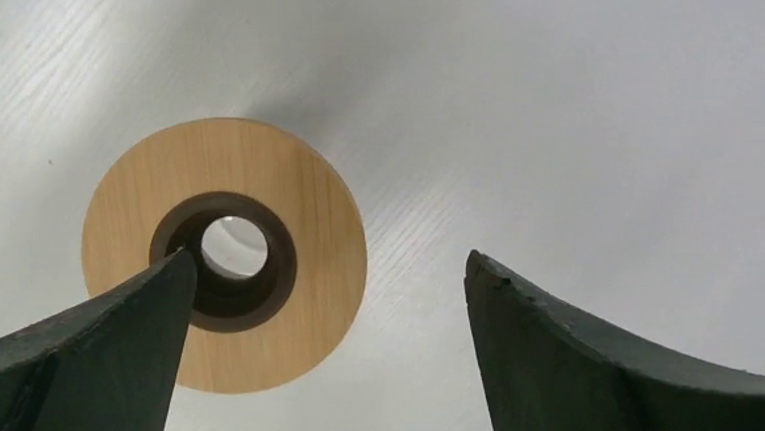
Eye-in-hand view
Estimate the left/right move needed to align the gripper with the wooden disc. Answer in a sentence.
That's 0.035 meters left.
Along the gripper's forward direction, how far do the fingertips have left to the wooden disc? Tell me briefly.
About 0.064 meters, forward only.
